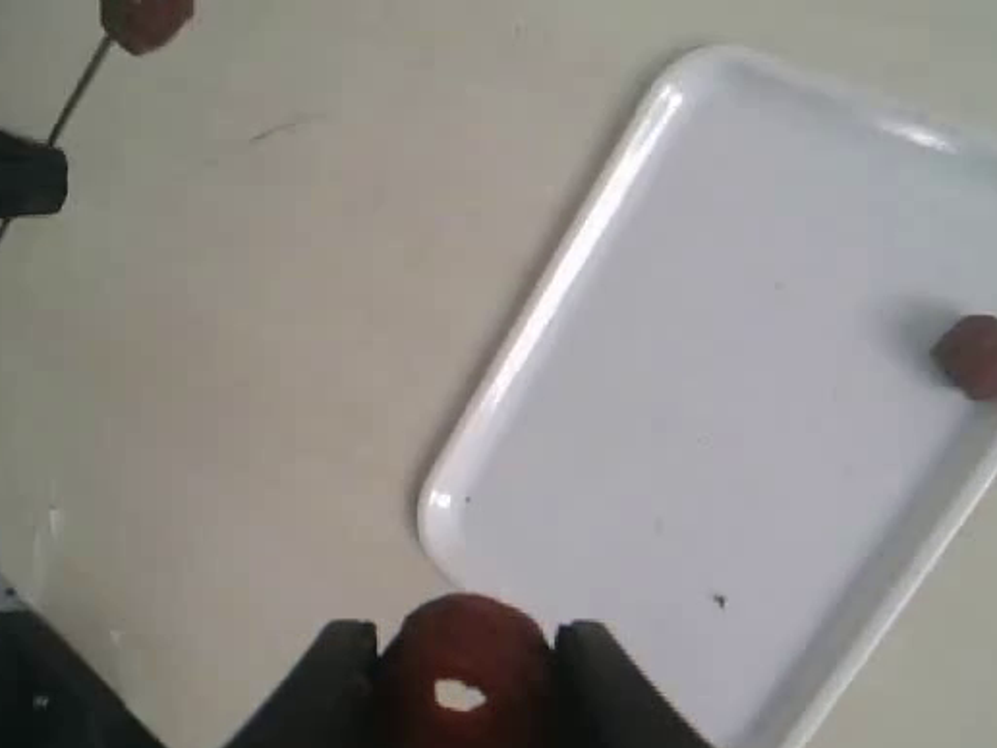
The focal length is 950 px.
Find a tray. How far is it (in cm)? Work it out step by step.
Location: (712, 453)
Opposite edges: (565, 243), (972, 507)
Size in the image = sqrt((972 - 565)^2 + (507 - 243)^2) = 485 px
Physical size ≈ 19.5 cm
Depth = focal length * physical size / size in the image = 950 * 19.5 / 485 = 38.2 cm
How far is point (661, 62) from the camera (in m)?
0.426
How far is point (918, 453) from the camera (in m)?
0.342
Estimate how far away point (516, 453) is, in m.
0.438
